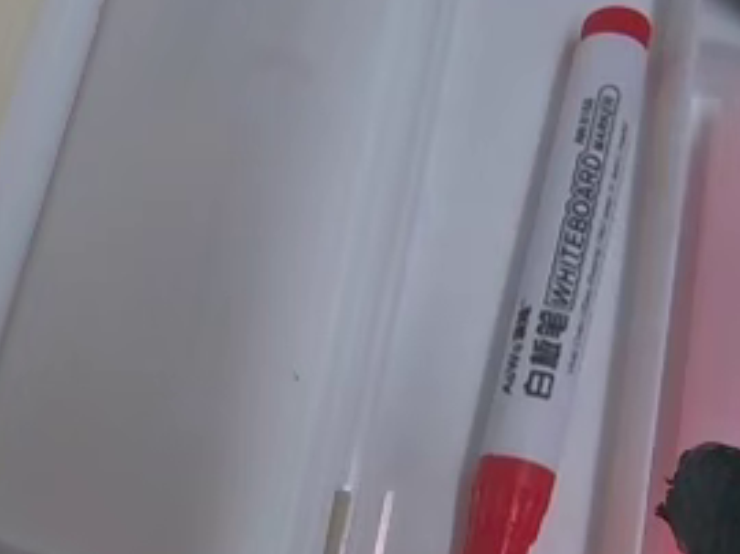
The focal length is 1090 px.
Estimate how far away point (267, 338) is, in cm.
19.4
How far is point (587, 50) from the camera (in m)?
0.214
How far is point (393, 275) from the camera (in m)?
0.212
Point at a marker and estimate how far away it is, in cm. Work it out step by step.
Position in the image: (587, 182)
Endpoints: (511, 318), (586, 337)
Size in pixels = √((586 - 511)² + (337 - 318)²) = 77 px
Physical size ≈ 1.3 cm
Depth = focal length × physical size / size in pixels = 1090 × 1.3 / 77 = 18.4 cm
